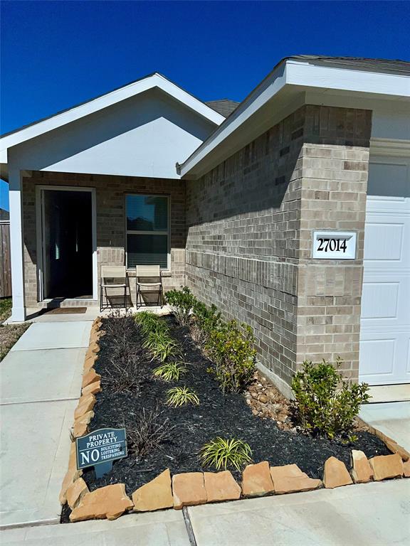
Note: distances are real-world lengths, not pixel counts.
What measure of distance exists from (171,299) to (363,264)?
453 centimetres

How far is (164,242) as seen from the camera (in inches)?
349

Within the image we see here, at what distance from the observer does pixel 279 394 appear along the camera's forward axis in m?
3.80

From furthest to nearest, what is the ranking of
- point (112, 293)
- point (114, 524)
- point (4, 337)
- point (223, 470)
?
point (112, 293) → point (4, 337) → point (223, 470) → point (114, 524)

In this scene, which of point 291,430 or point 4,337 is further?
point 4,337

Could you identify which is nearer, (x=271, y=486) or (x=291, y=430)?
(x=271, y=486)

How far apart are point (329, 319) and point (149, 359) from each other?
2.23 metres

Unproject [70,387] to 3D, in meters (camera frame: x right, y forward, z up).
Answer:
(-1.52, 4.11, -1.31)

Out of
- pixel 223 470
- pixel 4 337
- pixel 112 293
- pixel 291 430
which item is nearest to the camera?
pixel 223 470

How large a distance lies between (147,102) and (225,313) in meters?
4.58

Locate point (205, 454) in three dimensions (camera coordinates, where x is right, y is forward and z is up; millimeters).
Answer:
(3, 2607, -1311)

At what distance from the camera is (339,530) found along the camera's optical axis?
2.07 metres

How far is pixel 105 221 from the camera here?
8.30 metres

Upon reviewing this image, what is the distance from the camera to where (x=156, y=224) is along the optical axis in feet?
28.8

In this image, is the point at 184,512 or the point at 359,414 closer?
the point at 184,512

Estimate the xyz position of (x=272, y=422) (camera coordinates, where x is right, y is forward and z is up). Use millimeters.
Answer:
(601, 3197, -1325)

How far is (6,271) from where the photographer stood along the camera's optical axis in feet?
32.2

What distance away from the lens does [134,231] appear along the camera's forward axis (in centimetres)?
866

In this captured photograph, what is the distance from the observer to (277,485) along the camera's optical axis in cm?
239

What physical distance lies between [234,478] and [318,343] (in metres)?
1.55

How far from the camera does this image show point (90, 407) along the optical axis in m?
3.27

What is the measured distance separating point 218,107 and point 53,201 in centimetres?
487

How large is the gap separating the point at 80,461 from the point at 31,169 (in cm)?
597
